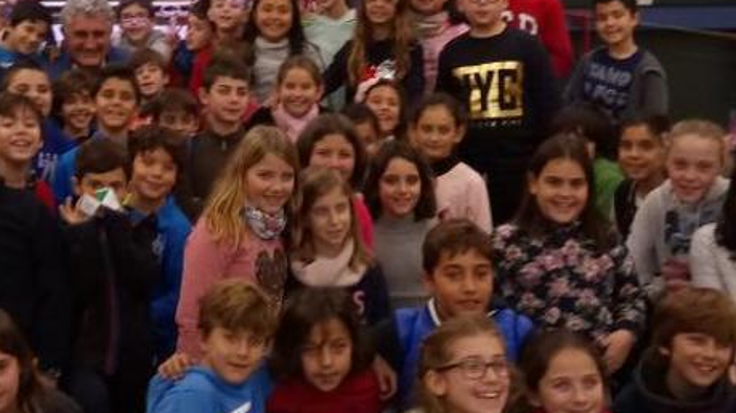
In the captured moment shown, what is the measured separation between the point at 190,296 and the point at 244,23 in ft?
6.44

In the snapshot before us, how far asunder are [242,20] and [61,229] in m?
1.82

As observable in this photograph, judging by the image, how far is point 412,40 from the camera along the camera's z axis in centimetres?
467

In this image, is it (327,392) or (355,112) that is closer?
(327,392)

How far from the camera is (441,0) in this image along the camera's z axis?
4790 millimetres

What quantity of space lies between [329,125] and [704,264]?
108 cm

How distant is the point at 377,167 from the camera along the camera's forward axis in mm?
3654

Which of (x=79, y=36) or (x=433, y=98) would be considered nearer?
(x=433, y=98)

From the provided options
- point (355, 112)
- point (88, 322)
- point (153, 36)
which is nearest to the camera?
point (88, 322)

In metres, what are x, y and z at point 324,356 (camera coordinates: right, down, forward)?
(-0.10, 0.33, 2.92)

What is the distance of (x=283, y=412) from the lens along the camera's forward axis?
2988 mm

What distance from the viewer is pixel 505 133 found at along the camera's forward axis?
4448 millimetres

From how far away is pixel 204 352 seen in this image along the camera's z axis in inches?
118

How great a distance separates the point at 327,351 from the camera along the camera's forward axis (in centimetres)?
292

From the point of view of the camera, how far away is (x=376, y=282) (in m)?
3.39

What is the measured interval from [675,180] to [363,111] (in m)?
0.99

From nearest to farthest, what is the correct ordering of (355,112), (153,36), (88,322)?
(88,322) < (355,112) < (153,36)

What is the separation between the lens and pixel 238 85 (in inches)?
160

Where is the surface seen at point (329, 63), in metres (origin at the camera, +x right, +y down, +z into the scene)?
(-0.14, -0.53, 4.87)

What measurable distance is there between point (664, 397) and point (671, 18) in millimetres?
4509

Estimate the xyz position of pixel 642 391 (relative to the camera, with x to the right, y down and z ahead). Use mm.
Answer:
(602, 409, 2950)

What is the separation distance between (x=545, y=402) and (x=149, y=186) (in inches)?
52.1
